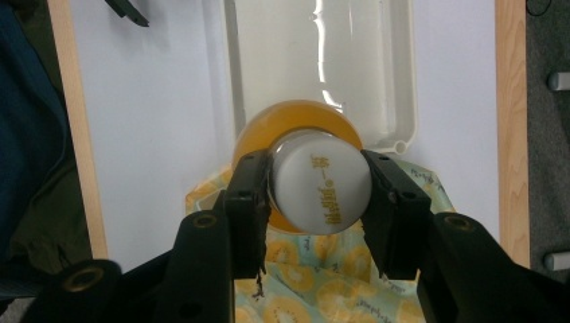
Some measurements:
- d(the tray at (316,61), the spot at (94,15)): 23 cm
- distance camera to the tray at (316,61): 33 cm
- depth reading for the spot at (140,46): 30 cm
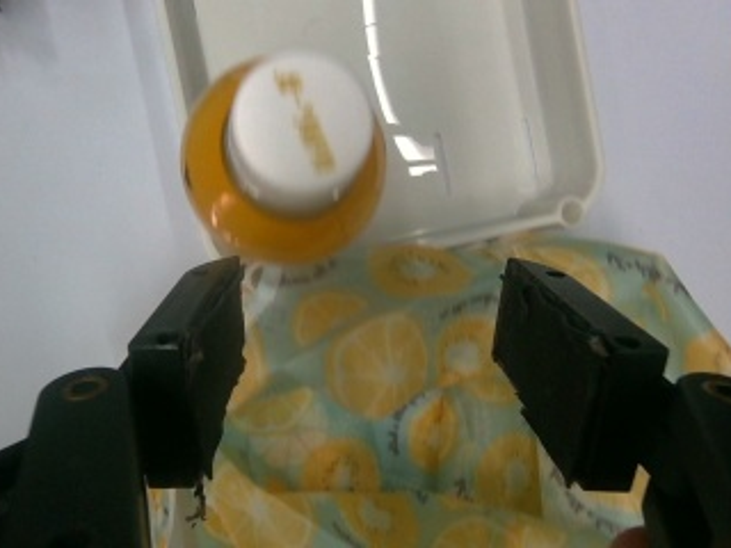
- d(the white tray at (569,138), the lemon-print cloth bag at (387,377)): 17 cm
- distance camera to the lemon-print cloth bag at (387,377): 19 cm
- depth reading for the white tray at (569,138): 28 cm
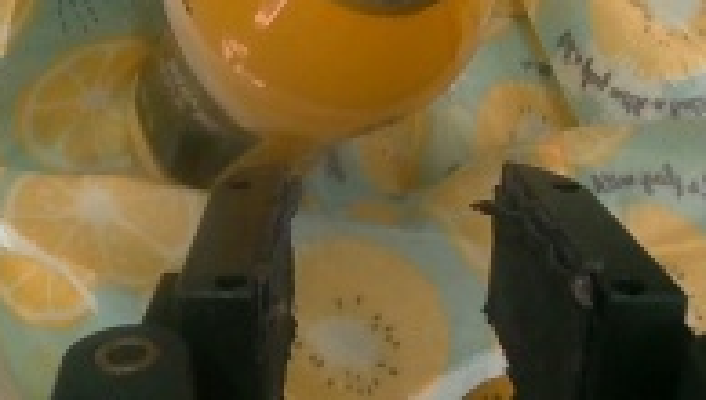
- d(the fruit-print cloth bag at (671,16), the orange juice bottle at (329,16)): 14 cm
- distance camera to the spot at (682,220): 20 cm
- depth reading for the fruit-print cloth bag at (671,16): 23 cm
